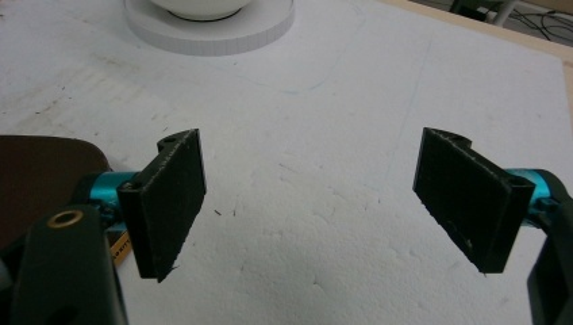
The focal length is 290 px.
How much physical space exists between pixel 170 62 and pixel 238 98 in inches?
2.82

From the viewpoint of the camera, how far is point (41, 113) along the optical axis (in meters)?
0.202

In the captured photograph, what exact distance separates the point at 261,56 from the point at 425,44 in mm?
163

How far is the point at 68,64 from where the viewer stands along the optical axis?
0.770 ft

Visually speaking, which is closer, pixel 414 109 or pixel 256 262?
pixel 256 262

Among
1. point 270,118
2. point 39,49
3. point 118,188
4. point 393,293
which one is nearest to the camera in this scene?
point 118,188

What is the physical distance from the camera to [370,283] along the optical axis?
148 millimetres

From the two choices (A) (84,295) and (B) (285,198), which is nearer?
(A) (84,295)

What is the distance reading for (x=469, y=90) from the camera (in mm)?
248

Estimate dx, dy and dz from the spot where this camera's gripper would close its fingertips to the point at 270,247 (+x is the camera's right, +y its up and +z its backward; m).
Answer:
(-0.017, -0.038, -0.043)

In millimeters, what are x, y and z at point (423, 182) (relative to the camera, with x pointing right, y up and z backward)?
(49, -7, -105)

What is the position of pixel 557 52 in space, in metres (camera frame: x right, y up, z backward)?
(0.307, 0.124, -0.331)

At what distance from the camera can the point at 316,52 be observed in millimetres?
267

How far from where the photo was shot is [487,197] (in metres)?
0.078

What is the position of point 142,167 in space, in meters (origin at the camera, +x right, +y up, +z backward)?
(-0.088, -0.003, -0.180)

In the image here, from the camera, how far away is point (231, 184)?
6.97 inches

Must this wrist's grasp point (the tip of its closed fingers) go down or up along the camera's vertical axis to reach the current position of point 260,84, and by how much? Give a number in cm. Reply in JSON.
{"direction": "up", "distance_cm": 6.8}

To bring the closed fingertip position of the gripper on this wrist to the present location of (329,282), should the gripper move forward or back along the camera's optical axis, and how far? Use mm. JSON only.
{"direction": "forward", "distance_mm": 34}

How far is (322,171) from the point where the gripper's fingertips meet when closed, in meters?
0.077

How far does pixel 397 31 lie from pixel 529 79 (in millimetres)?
125

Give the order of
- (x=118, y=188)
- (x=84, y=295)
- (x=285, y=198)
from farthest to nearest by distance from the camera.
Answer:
(x=285, y=198) → (x=118, y=188) → (x=84, y=295)

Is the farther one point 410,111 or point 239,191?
point 410,111

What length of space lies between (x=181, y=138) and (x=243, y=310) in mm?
88

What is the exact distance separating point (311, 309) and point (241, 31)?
0.224 meters

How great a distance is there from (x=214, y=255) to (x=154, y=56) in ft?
0.606

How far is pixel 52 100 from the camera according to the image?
0.210m

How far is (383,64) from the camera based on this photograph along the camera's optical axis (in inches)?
10.34
